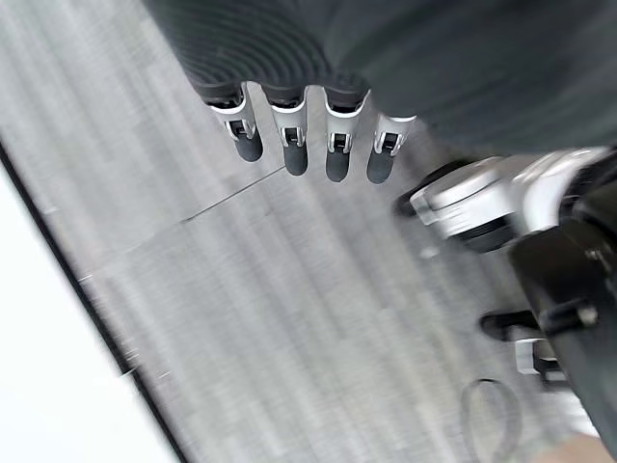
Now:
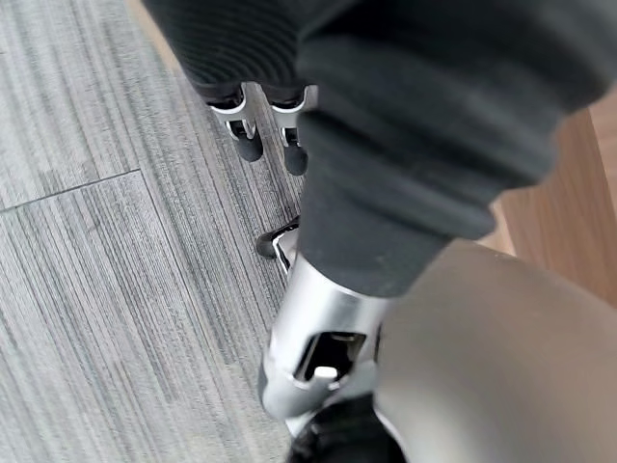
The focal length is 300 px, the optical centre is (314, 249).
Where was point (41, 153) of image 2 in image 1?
[221, 165]
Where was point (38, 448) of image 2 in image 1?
[252, 380]
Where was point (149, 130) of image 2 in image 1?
hidden
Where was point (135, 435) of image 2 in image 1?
[320, 367]
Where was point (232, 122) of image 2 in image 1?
on the gripper
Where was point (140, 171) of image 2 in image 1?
hidden
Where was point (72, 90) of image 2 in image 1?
hidden
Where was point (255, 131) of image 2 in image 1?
on the gripper
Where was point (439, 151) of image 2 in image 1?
on the gripper
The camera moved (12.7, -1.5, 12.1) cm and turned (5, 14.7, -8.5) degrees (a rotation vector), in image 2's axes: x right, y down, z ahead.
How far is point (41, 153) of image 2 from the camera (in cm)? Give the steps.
In image 1: (221, 165)
Lens distortion: small
With the camera's turn undone = (221, 165) rotated by (-5, -14.7, 8.5) degrees = (145, 165)
Parallax in x = 145 - 41 = 104 px
Pixels from centre = 145 - 314 = -169 px
Depth = (focal length × move right - pixels from centre × move ahead) / parallax = (300 × 12.7 - (-169) × 12.1) / 104 = (3810 - (-2044.9)) / 104 = 5854.9 / 104 = 56.3 cm
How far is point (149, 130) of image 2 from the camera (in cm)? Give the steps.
In image 1: hidden, so can't triangulate
Depth by eye ≈ 56.2 cm
